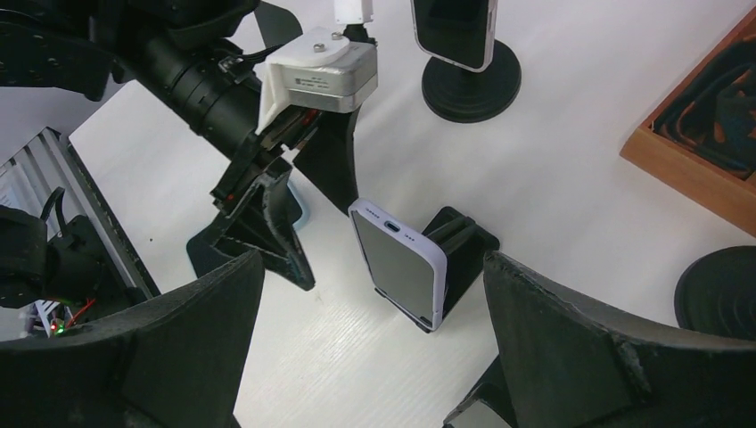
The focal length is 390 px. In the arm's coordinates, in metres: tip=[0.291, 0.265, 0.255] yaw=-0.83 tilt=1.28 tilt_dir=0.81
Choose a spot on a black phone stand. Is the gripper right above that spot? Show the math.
Black phone stand: at (452, 231)
Where the gripper would land: (429, 318)
Gap right in the picture ≈ 0.023 m
Gap up in the picture ≈ 0.078 m
Picture right, in the arm's axes = (cos(yaw), sin(yaw)) = (cos(-0.83), sin(-0.83)) = (0.675, -0.738)
Picture up, in the arm's axes = (-sin(yaw), cos(yaw)) = (0.738, 0.675)
Move = gap right × picture right + gap up × picture up = 0.023 × (0.675, -0.738) + 0.078 × (0.738, 0.675) = (0.073, 0.036) m
Target = tip + move = (0.291, 0.265) + (0.073, 0.036) = (0.364, 0.301) m
Distance to move = √(0.073² + 0.036²) = 0.081 m
Lined up (within 0.02 m)? 0.081 ≥ 0.02, so no
